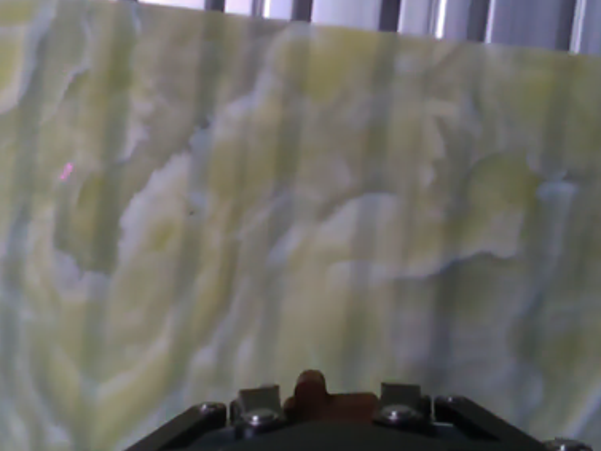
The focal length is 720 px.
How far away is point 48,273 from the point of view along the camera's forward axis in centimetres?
34.0

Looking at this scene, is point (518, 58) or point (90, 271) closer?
point (518, 58)

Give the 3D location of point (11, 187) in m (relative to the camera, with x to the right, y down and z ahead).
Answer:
(-0.132, -0.018, 0.339)

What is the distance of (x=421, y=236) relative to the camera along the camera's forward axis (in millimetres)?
327

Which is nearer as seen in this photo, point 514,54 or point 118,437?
point 514,54

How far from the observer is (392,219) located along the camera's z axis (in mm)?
327

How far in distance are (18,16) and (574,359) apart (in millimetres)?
297

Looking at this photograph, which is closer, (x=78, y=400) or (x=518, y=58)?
(x=518, y=58)

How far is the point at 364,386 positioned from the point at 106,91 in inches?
7.07

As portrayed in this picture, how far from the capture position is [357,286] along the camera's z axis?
1.084 ft

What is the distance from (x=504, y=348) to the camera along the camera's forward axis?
12.86 inches

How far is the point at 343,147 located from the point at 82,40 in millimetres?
129

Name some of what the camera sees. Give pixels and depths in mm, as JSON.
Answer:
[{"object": "green marbled mat", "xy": [338, 220], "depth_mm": 329}]

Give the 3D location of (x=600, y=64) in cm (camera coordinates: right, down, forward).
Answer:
(13.5, -7.2, 31.5)

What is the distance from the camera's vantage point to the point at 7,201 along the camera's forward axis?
0.340 metres

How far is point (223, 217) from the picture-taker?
333mm

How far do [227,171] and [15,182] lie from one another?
0.319 ft

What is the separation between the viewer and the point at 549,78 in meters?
0.317
